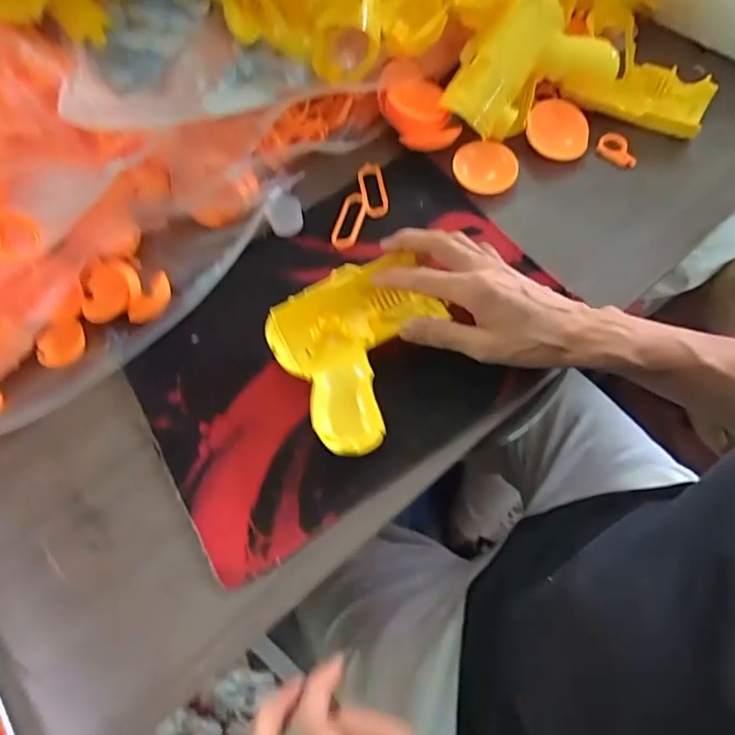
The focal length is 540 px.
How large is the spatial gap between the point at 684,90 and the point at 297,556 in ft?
1.671

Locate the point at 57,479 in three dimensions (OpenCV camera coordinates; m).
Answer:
(-0.218, 0.078, 0.382)

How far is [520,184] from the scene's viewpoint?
46.0 centimetres

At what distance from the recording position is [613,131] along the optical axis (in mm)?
490

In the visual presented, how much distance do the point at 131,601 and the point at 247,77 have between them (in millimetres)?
403

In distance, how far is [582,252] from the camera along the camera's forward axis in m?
0.435

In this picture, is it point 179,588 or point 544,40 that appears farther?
point 544,40

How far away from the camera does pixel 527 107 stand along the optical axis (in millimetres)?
484

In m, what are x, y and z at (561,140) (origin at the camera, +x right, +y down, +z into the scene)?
(0.169, -0.197, 0.472)

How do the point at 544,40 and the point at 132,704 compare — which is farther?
the point at 544,40

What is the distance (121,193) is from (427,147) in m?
0.253

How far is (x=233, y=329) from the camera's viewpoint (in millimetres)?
428

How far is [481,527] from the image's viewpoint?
85.2 centimetres

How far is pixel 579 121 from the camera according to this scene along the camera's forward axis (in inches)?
18.61

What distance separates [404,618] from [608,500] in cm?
19.9

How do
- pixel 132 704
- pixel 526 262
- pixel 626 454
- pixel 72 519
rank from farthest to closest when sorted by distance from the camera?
pixel 626 454 → pixel 526 262 → pixel 72 519 → pixel 132 704

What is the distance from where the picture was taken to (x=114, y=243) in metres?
0.433

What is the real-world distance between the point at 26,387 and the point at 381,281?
0.279m

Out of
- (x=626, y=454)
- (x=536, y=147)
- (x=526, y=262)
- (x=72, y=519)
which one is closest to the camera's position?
(x=72, y=519)

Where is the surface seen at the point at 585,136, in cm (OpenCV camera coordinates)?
(19.0, -20.1, 47.4)

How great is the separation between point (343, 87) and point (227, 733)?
57.8 centimetres

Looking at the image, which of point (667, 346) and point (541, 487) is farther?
point (541, 487)

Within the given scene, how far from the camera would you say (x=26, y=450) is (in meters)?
0.388
